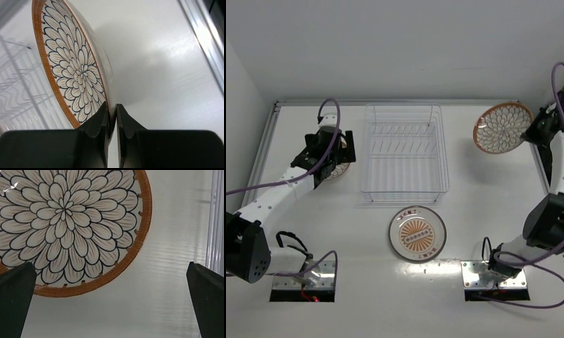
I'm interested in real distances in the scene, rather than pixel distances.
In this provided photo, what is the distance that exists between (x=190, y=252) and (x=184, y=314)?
0.073 m

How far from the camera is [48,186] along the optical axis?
31.2 centimetres

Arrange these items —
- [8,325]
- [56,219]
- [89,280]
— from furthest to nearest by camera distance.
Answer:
[56,219] > [89,280] > [8,325]

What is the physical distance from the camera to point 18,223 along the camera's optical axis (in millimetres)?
310

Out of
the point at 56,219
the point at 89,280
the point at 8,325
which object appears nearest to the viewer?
the point at 8,325

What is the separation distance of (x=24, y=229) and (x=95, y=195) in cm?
9.4

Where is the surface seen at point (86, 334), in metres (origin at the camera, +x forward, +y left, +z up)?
(0.312, 0.030, -0.096)

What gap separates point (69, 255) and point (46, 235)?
0.124ft

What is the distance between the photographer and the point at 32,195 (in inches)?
12.28

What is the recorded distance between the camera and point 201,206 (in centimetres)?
30.9

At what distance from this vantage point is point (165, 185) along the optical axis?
0.312m

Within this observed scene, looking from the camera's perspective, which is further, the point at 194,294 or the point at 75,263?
the point at 75,263

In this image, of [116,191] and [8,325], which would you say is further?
[116,191]

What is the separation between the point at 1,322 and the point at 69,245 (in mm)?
204

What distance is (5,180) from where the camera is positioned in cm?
30.5

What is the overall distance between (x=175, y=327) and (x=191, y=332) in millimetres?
20

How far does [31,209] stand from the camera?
312 millimetres

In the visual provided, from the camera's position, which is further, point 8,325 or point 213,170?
point 213,170

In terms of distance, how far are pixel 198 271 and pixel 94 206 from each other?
0.204 m

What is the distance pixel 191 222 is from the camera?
1.015 ft

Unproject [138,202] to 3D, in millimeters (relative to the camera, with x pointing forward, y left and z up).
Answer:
(290, -30, 59)

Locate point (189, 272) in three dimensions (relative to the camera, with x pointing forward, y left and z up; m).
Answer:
(0.147, -0.044, -0.010)

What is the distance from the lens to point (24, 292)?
13.5 centimetres
